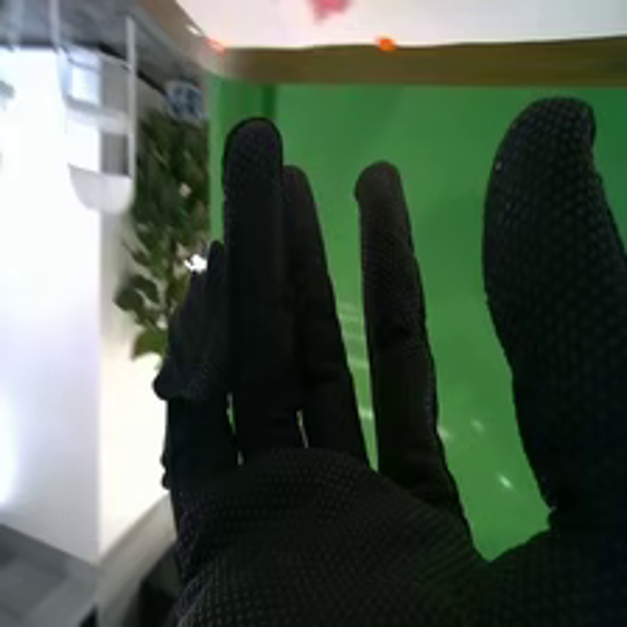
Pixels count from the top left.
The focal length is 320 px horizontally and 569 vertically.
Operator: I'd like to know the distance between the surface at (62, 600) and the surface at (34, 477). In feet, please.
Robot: 2.3 feet
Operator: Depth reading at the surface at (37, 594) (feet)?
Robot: 8.6 feet
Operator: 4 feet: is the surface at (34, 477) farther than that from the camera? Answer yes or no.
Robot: yes
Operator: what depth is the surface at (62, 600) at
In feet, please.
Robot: 8.6 feet
